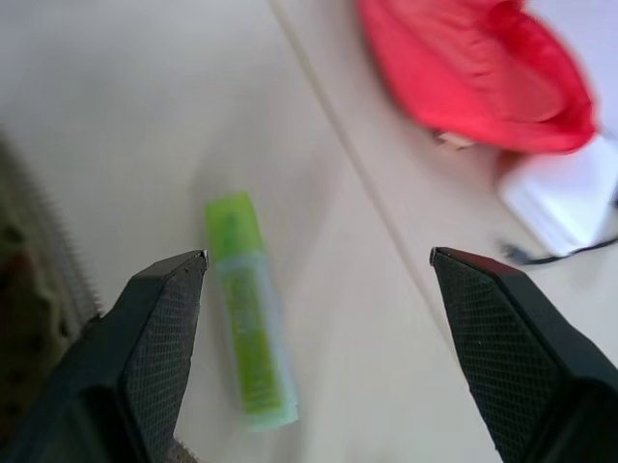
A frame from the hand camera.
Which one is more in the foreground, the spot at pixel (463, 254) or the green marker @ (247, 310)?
The spot at pixel (463, 254).
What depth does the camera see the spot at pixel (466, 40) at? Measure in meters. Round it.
About 0.38 meters.
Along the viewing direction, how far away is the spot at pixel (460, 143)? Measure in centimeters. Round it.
About 30 centimeters.
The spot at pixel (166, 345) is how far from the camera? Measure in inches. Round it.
About 3 inches.
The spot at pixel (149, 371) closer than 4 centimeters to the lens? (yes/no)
No.
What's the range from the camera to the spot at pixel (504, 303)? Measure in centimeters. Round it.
About 7 centimeters.
